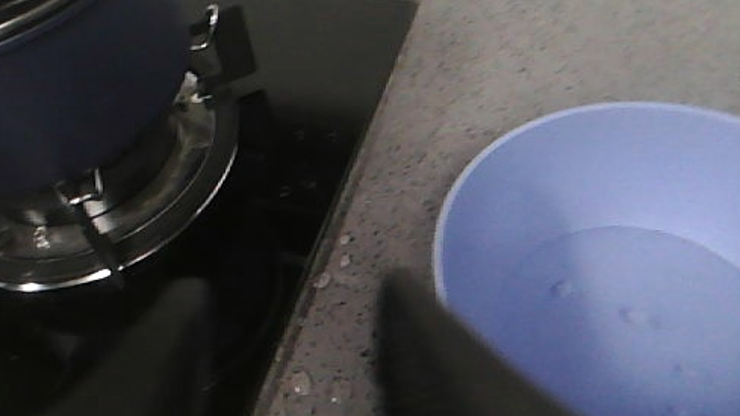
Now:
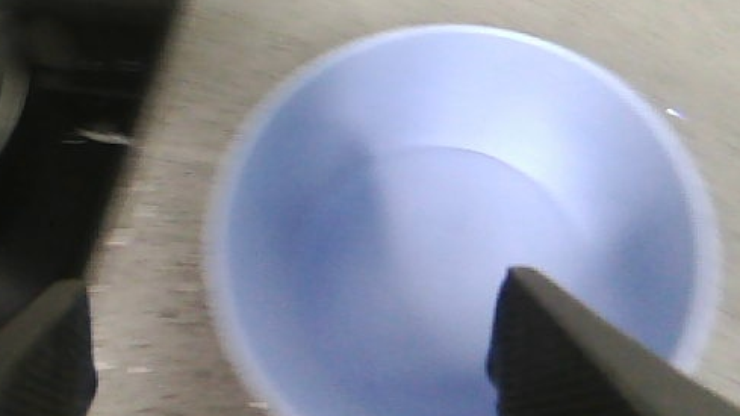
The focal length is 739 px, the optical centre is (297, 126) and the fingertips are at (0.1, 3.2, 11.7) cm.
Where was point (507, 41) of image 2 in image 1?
[690, 116]
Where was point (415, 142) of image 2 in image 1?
[608, 221]
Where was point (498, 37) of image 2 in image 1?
[680, 112]
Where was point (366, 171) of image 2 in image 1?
[560, 246]
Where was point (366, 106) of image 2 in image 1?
[555, 179]
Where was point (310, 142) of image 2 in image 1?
[503, 213]
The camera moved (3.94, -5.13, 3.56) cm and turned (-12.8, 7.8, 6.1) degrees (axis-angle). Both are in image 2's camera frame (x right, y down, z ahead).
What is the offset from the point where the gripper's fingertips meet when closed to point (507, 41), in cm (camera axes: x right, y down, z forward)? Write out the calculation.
In image 1: (690, 116)
Lens distortion: small
Without the rotation = (690, 116) rotated by (12.8, -7.8, -6.1) degrees = (568, -83)
Shift in y = -83 - 41 = -124 px
Pixels from centre = -83 - 126 = -209 px
Depth = (focal length · move down - pixels from centre · move ahead) / shift = (739 · (-5.13) - (-209) · 3.56) / (-124) = (-3791.07 - (-744.04)) / (-124) = -3047.03 / (-124) = 24.6 cm
Right of the camera = (x - centre x) · depth / focal length = (507 - 297) · 24.6 / 739 = 7.0 cm
Down from the camera = (y - centre y) · depth / focal length = (41 - 126) · 24.6 / 739 = -2.8 cm
From the fingertips = (right, down, depth) - fingertips = (7.0, -2.8, 24.6) - (0.1, 3.2, 11.7) = (6.9, -6.0, 12.9) cm
Between the fingers? no
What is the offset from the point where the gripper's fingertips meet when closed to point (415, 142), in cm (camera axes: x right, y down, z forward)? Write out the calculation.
In image 1: (608, 221)
Lens distortion: small
Without the rotation = (608, 221) rotated by (12.8, -7.8, -6.1) degrees = (495, 28)
Shift in y = 28 - 142 = -114 px
Pixels from centre = 28 - 126 = -98 px
Depth = (focal length · move down - pixels from centre · move ahead) / shift = (739 · (-5.13) - (-98) · 3.56) / (-114) = (-3791.07 - (-348.88)) / (-114) = -3442.19 / (-114) = 30.2 cm
Right of the camera = (x - centre x) · depth / focal length = (415 - 297) · 30.2 / 739 = 4.8 cm
Down from the camera = (y - centre y) · depth / focal length = (142 - 126) · 30.2 / 739 = 0.7 cm
From the fingertips = (right, down, depth) - fingertips = (4.8, 0.7, 30.2) - (0.1, 3.2, 11.7) = (4.7, -2.5, 18.5) cm
Between the fingers? no
